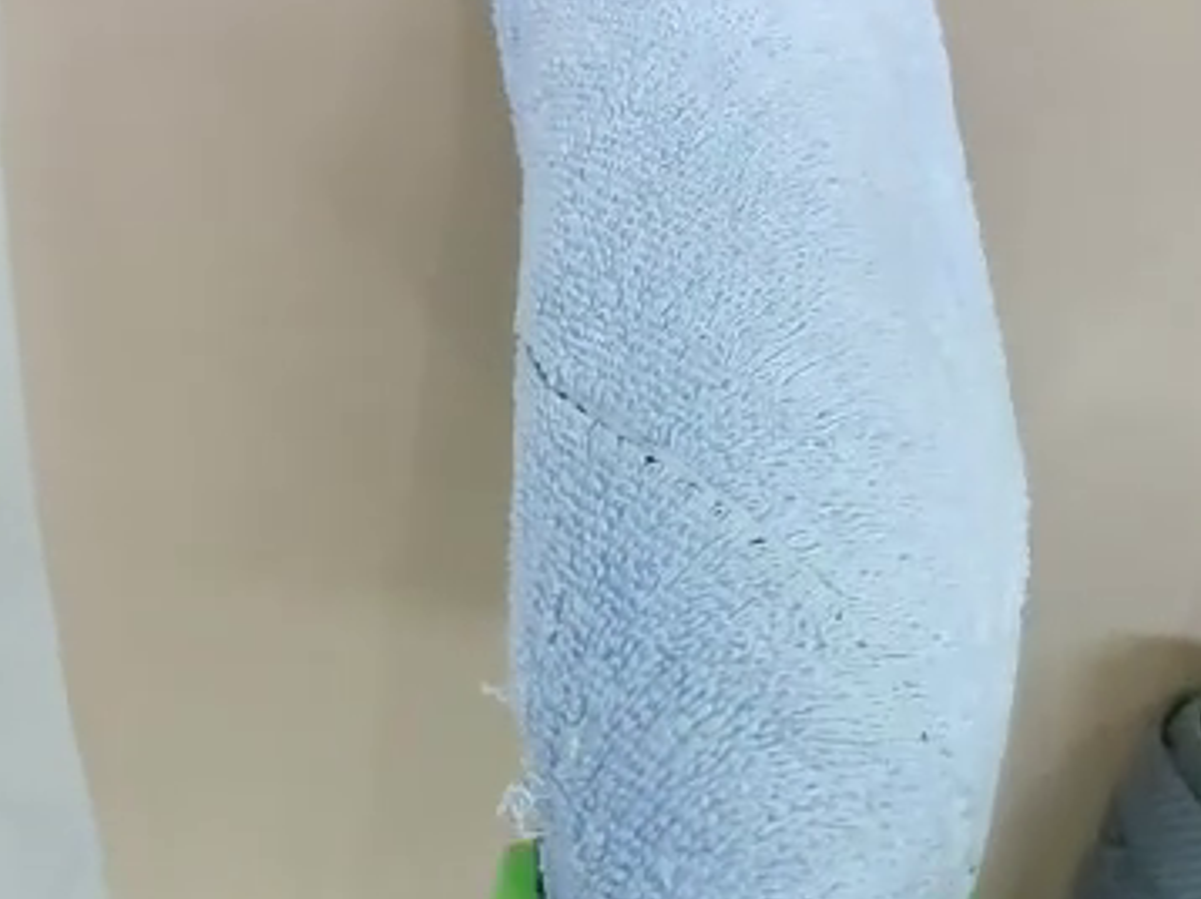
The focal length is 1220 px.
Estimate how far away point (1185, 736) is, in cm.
23.8
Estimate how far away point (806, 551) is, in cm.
12.1
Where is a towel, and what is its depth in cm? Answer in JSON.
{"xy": [773, 528], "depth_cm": 12.2}
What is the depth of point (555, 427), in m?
0.135
